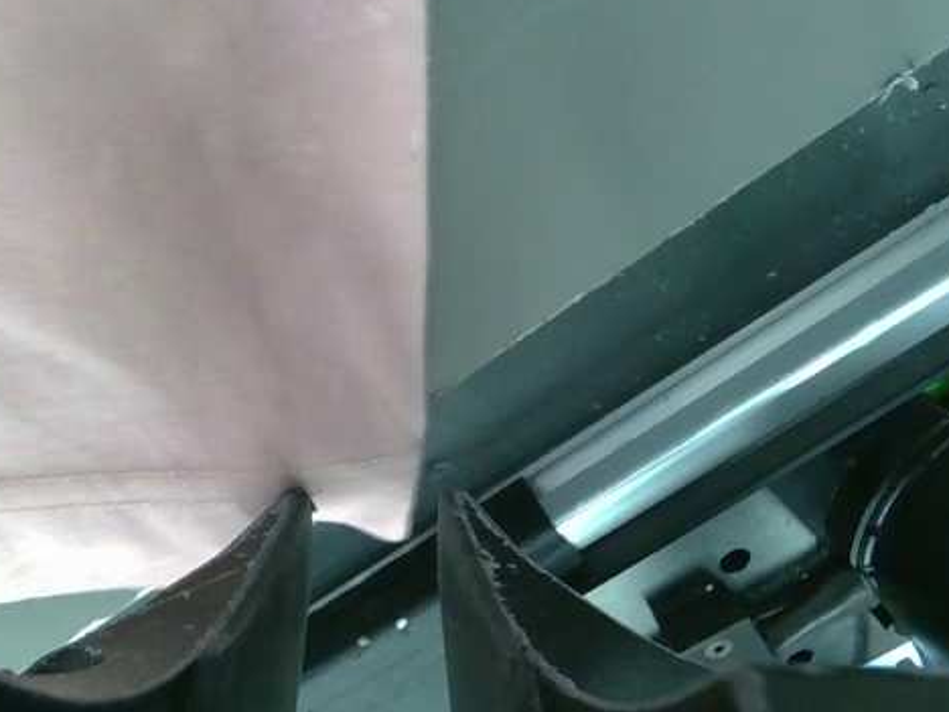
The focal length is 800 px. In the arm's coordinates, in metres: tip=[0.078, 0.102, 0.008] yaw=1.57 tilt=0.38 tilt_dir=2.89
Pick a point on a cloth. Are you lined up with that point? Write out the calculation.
Cloth: pixel (84, 157)
Where the gripper would land: (371, 491)
Gap right in the image: about -0.042 m
Gap up in the image: about 0.065 m
Image right, in the arm's axes = (cos(yaw), sin(yaw)) = (cos(1.57), sin(1.57)) = (0.001, 1.000)
Image up, in the arm's axes = (-sin(yaw), cos(yaw)) = (-1.000, 0.001)
Move = gap right * image right + gap up * image up = -0.042 * (0.001, 1.000) + 0.065 * (-1.000, 0.001) = (-0.065, -0.042) m
Target = tip + move = (0.078, 0.102) + (-0.065, -0.042) = (0.013, 0.060) m
Length of the move = sqrt((-0.065)^2 + (-0.042)^2) = 0.077 m
Lined up (within 0.02 m)? 0.077 >= 0.02, so no
